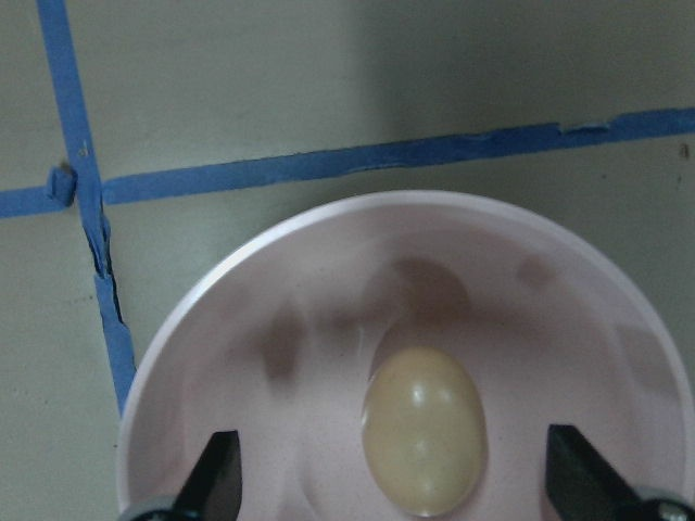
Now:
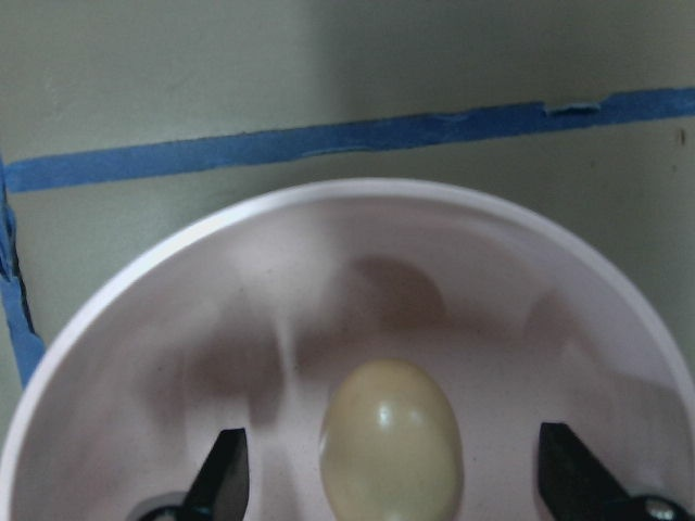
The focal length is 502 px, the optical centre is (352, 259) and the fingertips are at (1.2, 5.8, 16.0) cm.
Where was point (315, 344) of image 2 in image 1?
[359, 333]
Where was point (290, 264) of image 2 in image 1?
[338, 264]
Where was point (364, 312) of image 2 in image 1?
[401, 305]
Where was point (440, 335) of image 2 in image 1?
[468, 327]
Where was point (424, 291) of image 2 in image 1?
[453, 288]
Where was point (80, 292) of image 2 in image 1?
[161, 287]
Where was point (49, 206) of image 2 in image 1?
[137, 216]
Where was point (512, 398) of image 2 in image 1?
[532, 384]
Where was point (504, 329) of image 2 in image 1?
[525, 322]
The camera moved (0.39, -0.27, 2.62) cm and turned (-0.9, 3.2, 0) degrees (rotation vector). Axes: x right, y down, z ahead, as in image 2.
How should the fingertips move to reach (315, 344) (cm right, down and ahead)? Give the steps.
In image 1: (359, 333)
Lens distortion: small
Corrected for the turn = (359, 333) rotated by (0.9, -3.2, 0) degrees = (331, 325)
Shift in y = 325 − 344 = -19 px
Pixels from centre = 325 − 259 = 66 px
Depth = (focal length × move down − pixels from centre × move ahead) ÷ shift = (502 × (-0.27) − 66 × 2.62) ÷ (-19) = (-135.54 − 172.92) ÷ (-19) = -308.46 ÷ (-19) = 16.2 cm
Right of the camera = (x − centre x) × depth ÷ focal length = (315 − 352) × 16.2 ÷ 502 = -1.2 cm
Down from the camera = (y − centre y) × depth ÷ focal length = (344 − 259) × 16.2 ÷ 502 = 2.7 cm
From the fingertips = (right, down, depth) − fingertips = (-1.2, 2.7, 16.2) − (1.2, 5.8, 16.0) = (-2.4, -3.1, 0.2) cm
Between the fingers? no
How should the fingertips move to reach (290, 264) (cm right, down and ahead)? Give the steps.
In image 1: (338, 264)
Lens distortion: small
Corrected for the turn = (338, 264) rotated by (0.9, -3.2, 0) degrees = (310, 256)
Shift in x = 310 − 290 = 20 px
Pixels from centre = 310 − 352 = -42 px
Depth = (focal length × move right − pixels from centre × move ahead) ÷ shift = (502 × 0.39 − (-42) × 2.62) ÷ 20 = (195.78 − (-110.04)) ÷ 20 = 305.82 ÷ 20 = 15.3 cm
Right of the camera = (x − centre x) × depth ÷ focal length = (290 − 352) × 15.3 ÷ 502 = -1.9 cm
Down from the camera = (y − centre y) × depth ÷ focal length = (264 − 259) × 15.3 ÷ 502 = 0.2 cm
From the fingertips = (right, down, depth) − fingertips = (-1.9, 0.2, 15.3) − (1.2, 5.8, 16.0) = (-3.1, -5.6, -0.7) cm
Between the fingers? no
